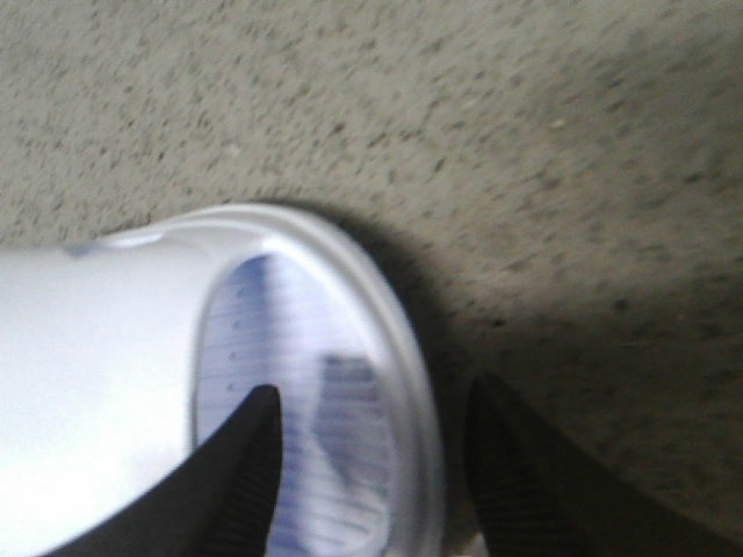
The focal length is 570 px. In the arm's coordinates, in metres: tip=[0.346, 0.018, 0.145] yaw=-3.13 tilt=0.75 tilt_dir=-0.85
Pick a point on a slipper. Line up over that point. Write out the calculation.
Slipper: at (232, 370)
Where the gripper would land: (379, 420)
Gap right in the picture ≈ -0.042 m
Gap up in the picture ≈ 0.011 m
Picture right, in the arm's axes = (cos(yaw), sin(yaw)) = (cos(-3.13), sin(-3.13)) = (-1.000, -0.012)
Picture up, in the arm's axes = (-sin(yaw), cos(yaw)) = (0.012, -1.000)
Move = gap right × picture right + gap up × picture up = -0.042 × (-1.000, -0.012) + 0.011 × (0.012, -1.000) = (0.042, -0.010) m
New position = tip + move = (0.346, 0.018) + (0.042, -0.010) = (0.388, 0.008) m
Length of the move = √(0.042² + (-0.010)²) = 0.043 m
Lined up to begin with (within 0.02 m)? 0.043 ≥ 0.02, so no
